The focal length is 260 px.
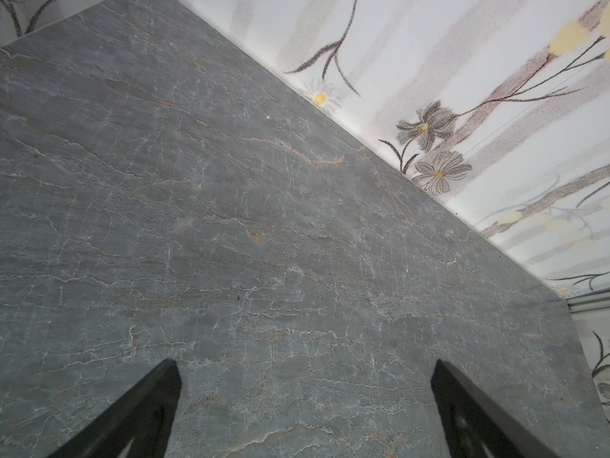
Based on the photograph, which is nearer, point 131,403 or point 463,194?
point 131,403

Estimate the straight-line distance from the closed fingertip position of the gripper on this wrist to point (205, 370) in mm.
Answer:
159

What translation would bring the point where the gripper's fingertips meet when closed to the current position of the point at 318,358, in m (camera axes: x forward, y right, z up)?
(0.175, 0.015, -0.077)

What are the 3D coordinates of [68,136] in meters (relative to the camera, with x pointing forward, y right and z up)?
(0.233, -0.215, 0.079)

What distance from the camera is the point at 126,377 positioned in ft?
0.623

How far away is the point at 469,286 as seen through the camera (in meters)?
0.468

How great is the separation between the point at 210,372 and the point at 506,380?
1.531 feet

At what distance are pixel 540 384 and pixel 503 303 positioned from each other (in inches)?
5.32

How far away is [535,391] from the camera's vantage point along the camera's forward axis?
17.45 inches

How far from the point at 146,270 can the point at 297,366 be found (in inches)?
6.45

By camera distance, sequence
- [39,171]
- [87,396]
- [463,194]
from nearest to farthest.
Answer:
[87,396], [39,171], [463,194]

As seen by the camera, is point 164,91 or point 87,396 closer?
point 87,396

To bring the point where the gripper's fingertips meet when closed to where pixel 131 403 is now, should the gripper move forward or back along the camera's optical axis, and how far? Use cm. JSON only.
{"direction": "back", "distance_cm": 2.3}

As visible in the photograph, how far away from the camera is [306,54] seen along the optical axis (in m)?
0.425

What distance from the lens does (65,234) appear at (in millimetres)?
204

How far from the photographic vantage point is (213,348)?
0.738 ft

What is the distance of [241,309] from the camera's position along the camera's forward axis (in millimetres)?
250

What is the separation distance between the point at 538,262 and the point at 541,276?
65 millimetres

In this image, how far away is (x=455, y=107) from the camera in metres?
0.437

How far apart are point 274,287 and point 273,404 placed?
99 millimetres

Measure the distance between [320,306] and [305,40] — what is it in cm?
38.6

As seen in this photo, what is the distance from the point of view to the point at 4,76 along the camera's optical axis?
8.88 inches

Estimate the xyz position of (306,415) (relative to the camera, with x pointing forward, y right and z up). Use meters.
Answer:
(0.242, 0.001, -0.163)

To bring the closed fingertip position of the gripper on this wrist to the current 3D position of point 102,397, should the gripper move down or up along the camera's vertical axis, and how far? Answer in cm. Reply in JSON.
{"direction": "down", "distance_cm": 6.0}

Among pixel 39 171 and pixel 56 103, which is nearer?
pixel 39 171

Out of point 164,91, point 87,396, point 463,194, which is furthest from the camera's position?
point 463,194

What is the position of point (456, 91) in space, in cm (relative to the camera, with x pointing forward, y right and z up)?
(41.8, 25.0, 21.2)
